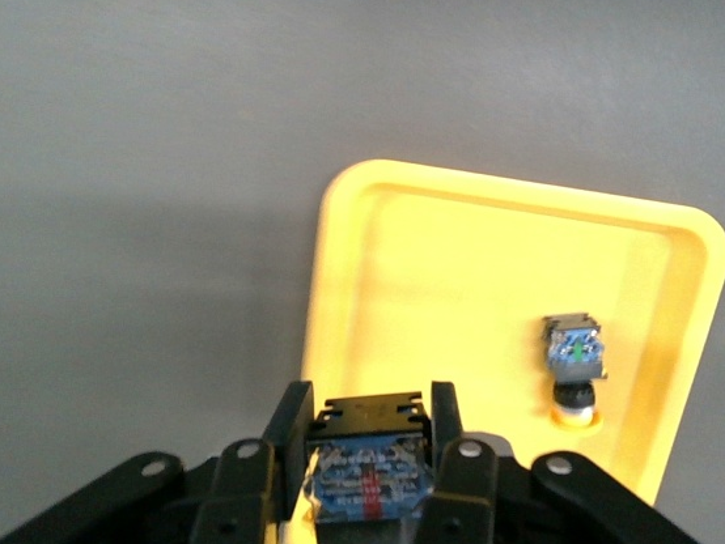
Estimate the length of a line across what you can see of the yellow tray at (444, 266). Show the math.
Physical span: about 27.0 cm
Opposite edges: (317, 249), (696, 363)
Span in the image = sqrt((696 - 317)^2 + (363 - 249)^2) = 396 px
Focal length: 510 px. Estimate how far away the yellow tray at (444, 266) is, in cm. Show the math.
Distance from the camera = focal length * physical span / span in the image = 510 * 27.0 / 396 = 34.8 cm
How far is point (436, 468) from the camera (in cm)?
12.4
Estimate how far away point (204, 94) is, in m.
0.340
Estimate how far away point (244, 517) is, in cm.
8.7
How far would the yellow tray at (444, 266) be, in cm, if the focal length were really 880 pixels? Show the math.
Distance from the camera = focal length * physical span / span in the image = 880 * 27.0 / 396 = 60.0 cm
